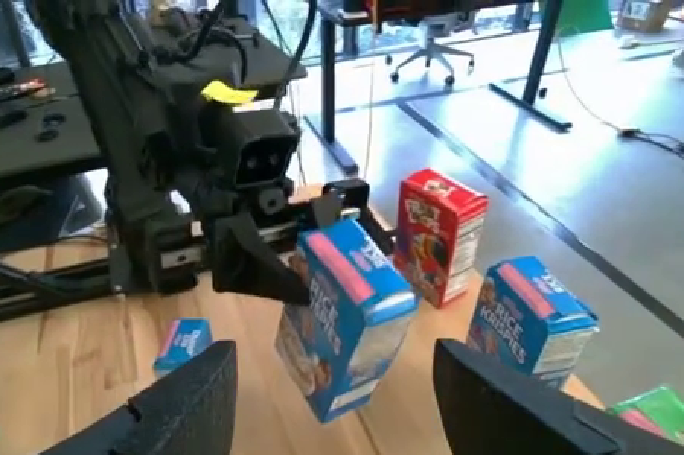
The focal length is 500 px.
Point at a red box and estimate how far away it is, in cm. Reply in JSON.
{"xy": [442, 207], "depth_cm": 45.3}
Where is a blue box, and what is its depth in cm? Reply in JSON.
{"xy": [340, 335], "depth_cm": 28.5}
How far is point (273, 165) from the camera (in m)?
0.362
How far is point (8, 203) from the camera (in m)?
1.414
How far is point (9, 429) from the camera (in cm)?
59.2
